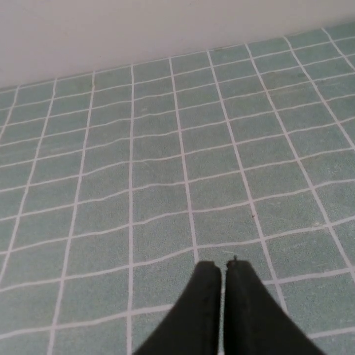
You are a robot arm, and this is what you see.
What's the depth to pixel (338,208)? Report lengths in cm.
30.9
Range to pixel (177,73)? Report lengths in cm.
52.0
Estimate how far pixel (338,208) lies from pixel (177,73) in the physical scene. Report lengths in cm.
27.9
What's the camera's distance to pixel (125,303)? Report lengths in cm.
28.5
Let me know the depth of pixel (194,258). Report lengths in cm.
30.1
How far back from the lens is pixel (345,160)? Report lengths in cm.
34.6
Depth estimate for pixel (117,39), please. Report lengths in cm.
53.9
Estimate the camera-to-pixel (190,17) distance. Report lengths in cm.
52.7
